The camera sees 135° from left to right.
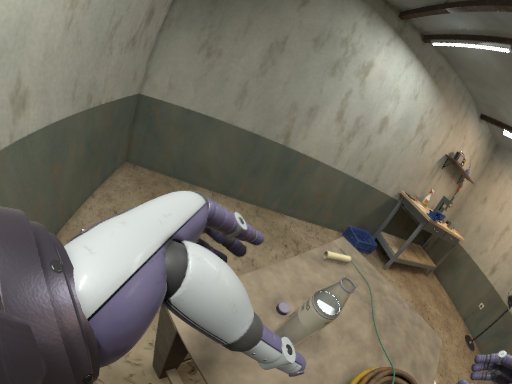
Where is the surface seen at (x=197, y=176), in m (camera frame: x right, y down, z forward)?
(-0.606, -0.161, 2.194)

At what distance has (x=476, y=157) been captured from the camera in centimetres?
225.0

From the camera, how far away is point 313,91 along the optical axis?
182.2 centimetres

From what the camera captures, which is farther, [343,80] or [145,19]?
[343,80]

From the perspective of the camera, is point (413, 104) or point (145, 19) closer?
point (145, 19)

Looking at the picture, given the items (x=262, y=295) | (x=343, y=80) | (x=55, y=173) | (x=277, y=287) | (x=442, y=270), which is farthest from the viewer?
(x=442, y=270)

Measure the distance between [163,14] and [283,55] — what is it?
3.738 ft

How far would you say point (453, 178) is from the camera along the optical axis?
2426mm

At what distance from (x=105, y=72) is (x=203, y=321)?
158.1 centimetres

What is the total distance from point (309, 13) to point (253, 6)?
498 mm

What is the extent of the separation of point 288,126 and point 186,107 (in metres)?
0.975

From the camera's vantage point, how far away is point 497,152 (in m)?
2.092

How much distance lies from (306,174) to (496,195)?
3.560m

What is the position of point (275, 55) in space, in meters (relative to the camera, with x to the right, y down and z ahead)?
(0.171, -1.196, 1.641)

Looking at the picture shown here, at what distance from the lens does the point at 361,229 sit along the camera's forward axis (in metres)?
2.673

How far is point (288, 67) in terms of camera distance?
1.702m

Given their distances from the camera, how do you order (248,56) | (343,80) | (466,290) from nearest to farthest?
(248,56), (343,80), (466,290)

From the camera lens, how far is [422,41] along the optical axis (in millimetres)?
1480

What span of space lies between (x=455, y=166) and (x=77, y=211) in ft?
14.809

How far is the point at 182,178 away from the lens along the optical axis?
2.194 metres

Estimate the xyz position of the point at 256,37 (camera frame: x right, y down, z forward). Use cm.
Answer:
(0.4, -133.3, 154.8)

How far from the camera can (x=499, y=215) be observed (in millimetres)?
1918
